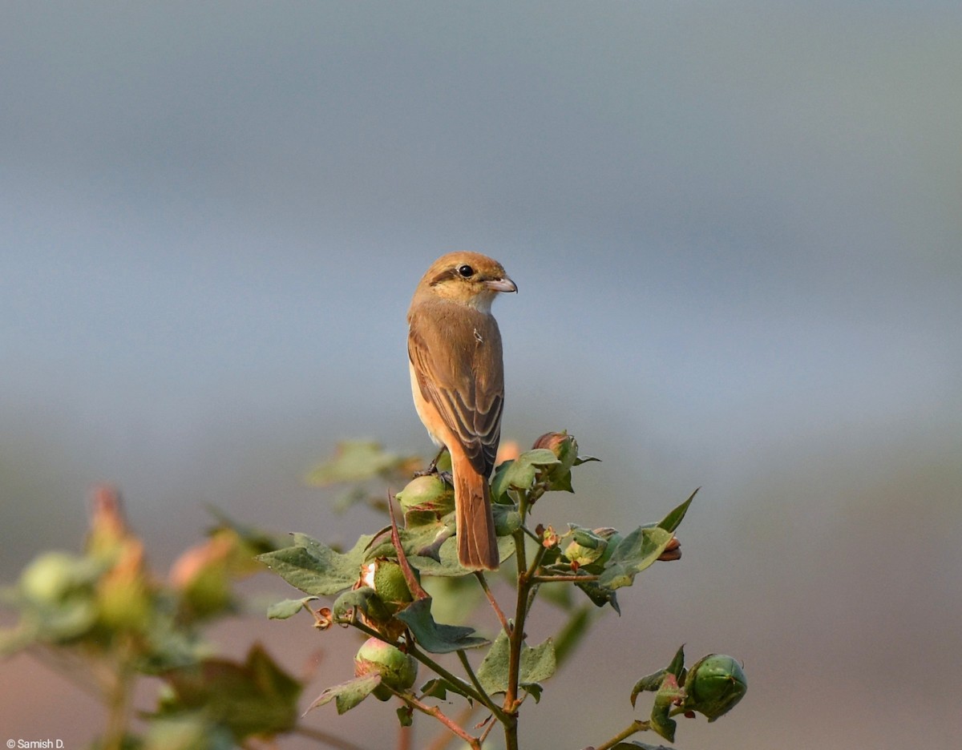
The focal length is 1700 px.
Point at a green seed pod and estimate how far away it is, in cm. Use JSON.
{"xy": [56, 577], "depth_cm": 83.4}
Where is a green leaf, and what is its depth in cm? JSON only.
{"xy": [236, 694], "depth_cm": 93.9}
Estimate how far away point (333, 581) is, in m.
0.964
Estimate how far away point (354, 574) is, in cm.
97.1
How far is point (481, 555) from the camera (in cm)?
96.1
